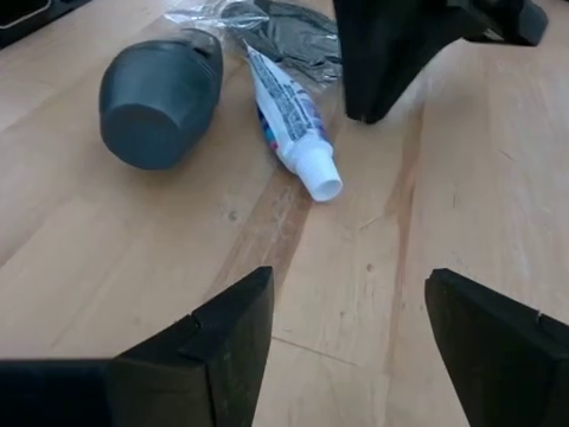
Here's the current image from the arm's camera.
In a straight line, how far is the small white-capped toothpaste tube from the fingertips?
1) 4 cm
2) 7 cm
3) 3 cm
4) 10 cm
4)
